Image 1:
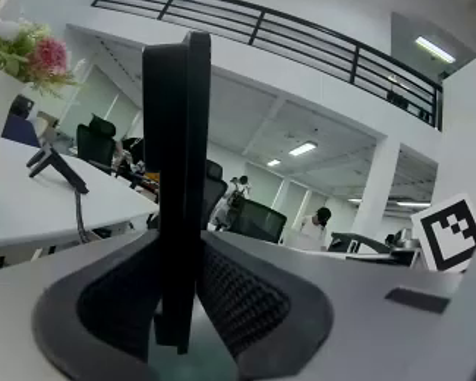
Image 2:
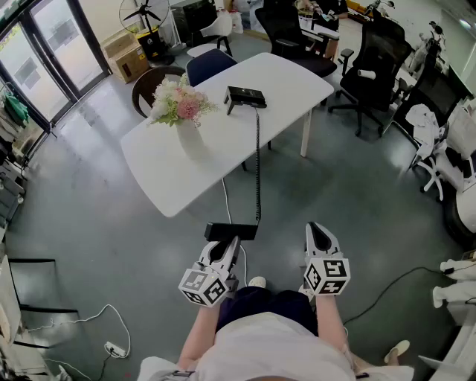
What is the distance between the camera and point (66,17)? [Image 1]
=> 7.1 feet
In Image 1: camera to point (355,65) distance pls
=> 9.2 feet
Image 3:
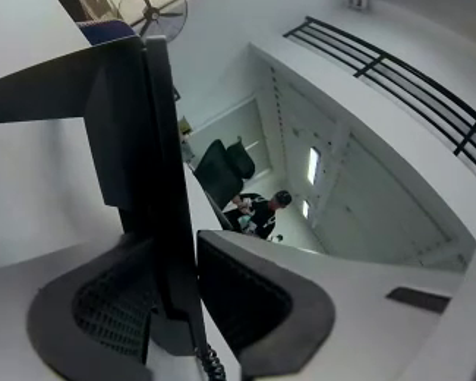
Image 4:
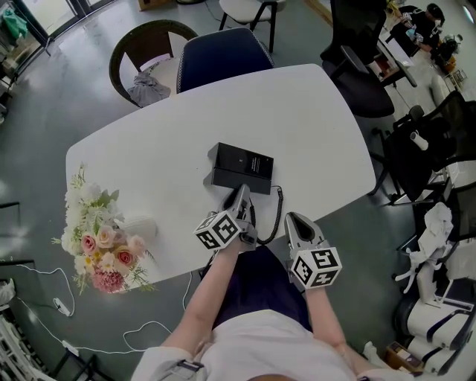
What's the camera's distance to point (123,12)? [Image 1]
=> 7.7 feet
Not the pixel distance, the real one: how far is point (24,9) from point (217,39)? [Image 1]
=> 9.7 feet
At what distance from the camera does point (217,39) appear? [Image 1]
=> 8.1 feet
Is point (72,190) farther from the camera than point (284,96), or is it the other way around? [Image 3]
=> point (284,96)
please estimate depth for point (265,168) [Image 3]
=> 21.5 feet
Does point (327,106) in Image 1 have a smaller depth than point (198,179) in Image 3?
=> no
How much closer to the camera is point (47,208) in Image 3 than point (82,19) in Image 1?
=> 7.1 feet
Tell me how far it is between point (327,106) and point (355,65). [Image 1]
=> 3.1 feet
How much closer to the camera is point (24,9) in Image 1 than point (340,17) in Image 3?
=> 5.9 feet
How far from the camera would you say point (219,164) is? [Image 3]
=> 4.7 feet
